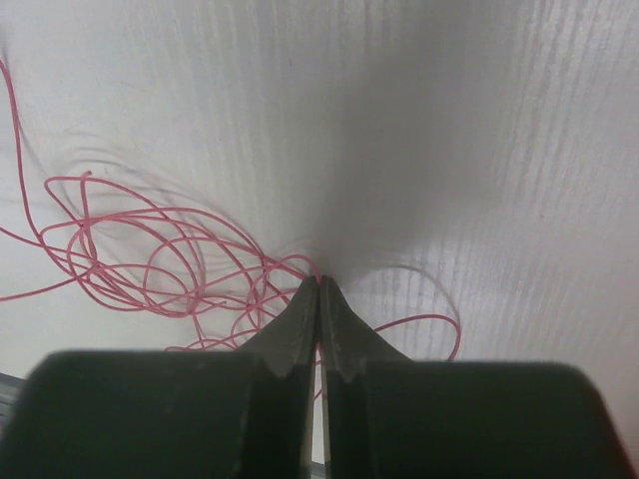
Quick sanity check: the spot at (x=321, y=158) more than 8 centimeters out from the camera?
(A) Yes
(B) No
A
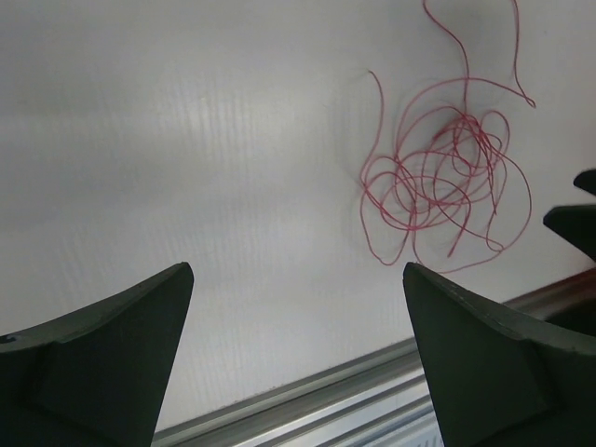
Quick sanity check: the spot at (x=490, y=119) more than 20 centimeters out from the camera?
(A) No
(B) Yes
B
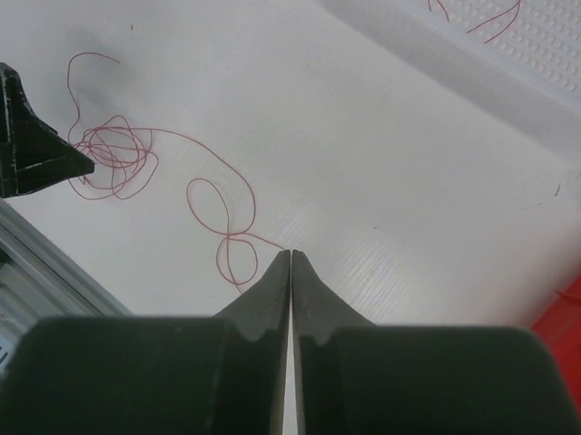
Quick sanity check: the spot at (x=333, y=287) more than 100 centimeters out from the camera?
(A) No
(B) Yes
A
